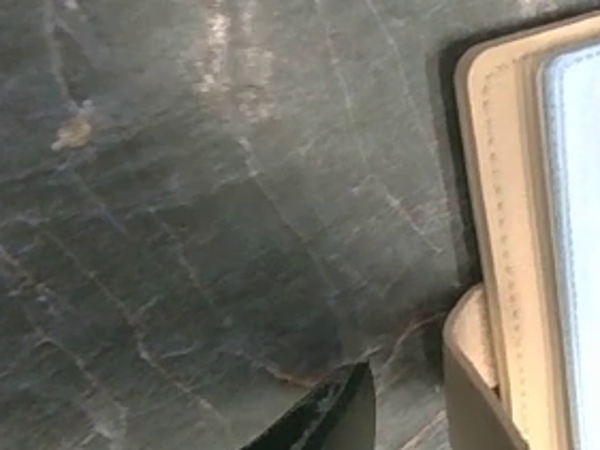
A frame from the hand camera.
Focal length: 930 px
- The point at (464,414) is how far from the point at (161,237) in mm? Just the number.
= 54
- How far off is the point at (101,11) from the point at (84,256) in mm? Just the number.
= 32
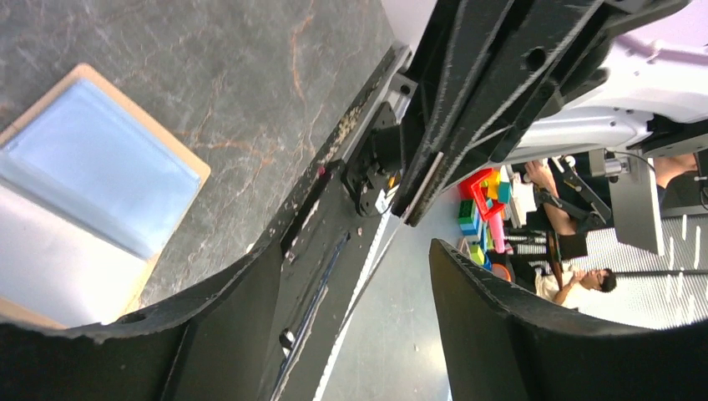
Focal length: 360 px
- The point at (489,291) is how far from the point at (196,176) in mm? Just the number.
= 239
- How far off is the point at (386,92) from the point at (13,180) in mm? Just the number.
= 490
